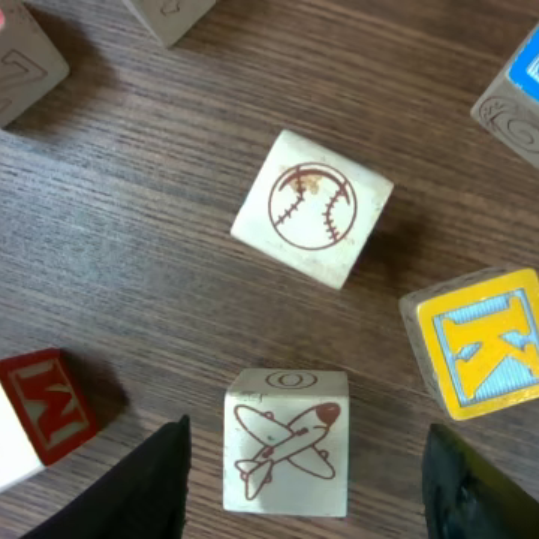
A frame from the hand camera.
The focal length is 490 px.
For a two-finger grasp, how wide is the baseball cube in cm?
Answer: approx. 3.0 cm
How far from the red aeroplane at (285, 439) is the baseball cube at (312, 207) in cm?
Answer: approx. 5.5 cm
